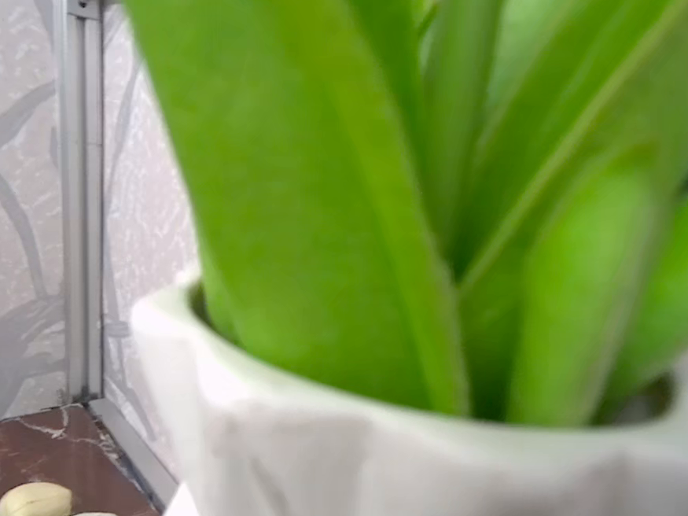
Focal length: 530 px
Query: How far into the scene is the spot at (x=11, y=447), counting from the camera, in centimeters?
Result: It's about 42.0 centimeters away.
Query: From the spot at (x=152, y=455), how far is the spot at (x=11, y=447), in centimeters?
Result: I get 11.8 centimeters.
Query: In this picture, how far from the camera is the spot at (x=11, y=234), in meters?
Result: 0.513 meters.
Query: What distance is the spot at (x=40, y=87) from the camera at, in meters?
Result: Looks like 0.513 meters.
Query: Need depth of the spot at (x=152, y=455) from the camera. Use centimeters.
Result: The spot at (x=152, y=455) sits about 45.9 centimeters away.
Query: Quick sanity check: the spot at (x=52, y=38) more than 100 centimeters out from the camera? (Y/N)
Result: N.
